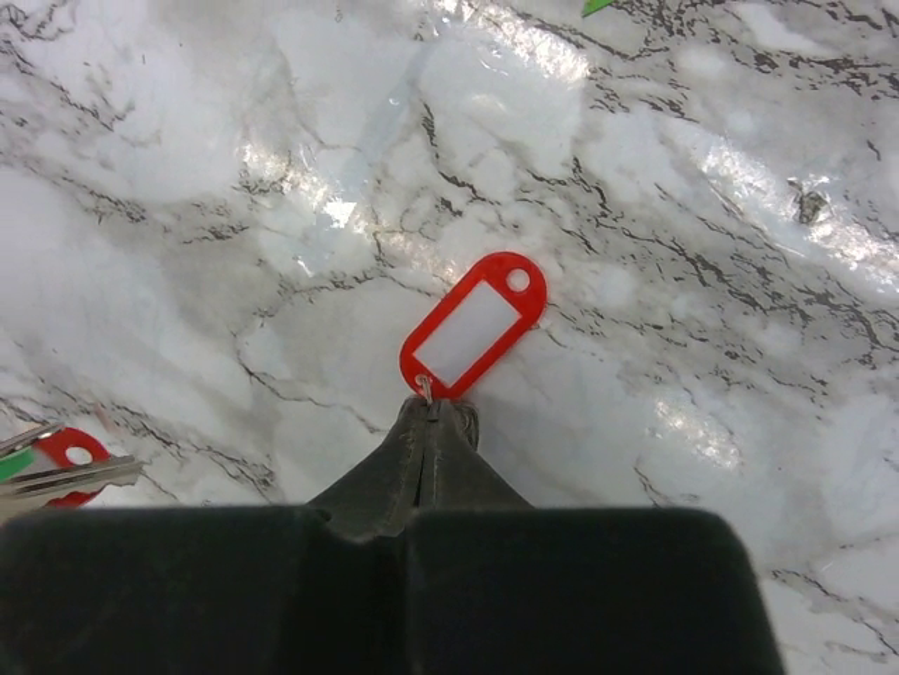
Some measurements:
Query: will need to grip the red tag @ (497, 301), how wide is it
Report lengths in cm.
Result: 2.2 centimeters
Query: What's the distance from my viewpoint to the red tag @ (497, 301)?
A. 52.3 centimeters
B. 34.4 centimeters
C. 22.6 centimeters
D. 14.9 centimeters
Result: D
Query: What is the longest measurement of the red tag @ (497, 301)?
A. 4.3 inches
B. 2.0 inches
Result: B
